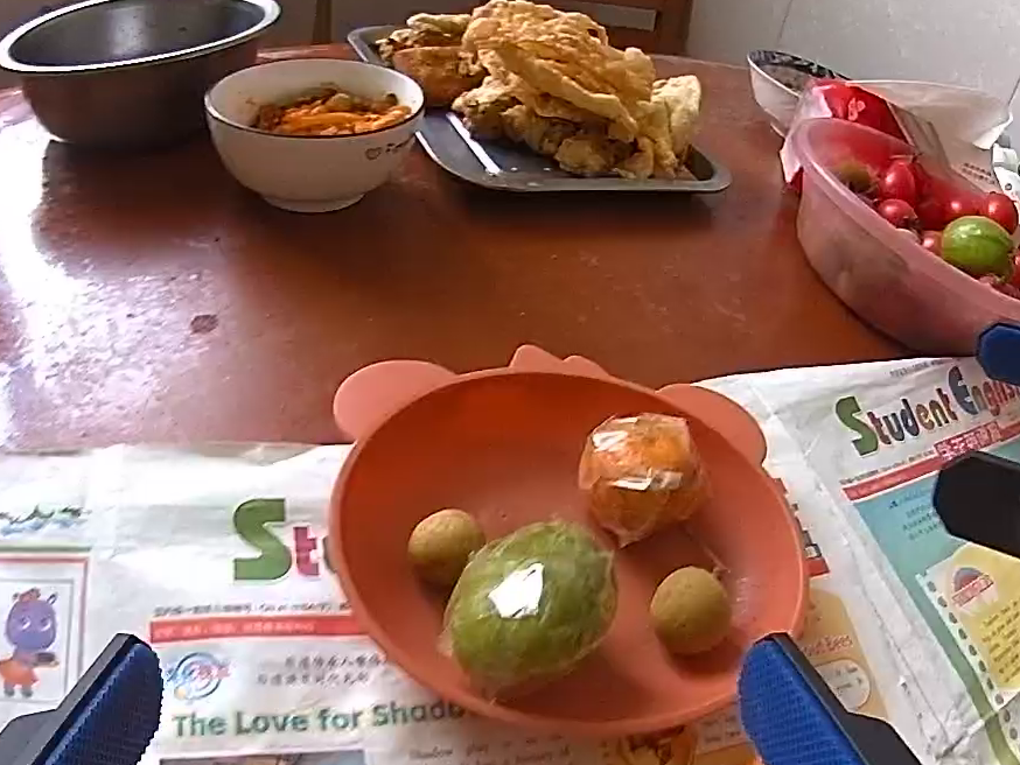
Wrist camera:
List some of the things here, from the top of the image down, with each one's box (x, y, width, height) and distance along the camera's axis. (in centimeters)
- metal tray: [348, 26, 383, 169], 42.1 cm
- white ceramic bowl: [205, 58, 220, 154], 32.5 cm
- wrapped green fruit: [442, 520, 175, 175], 17.6 cm

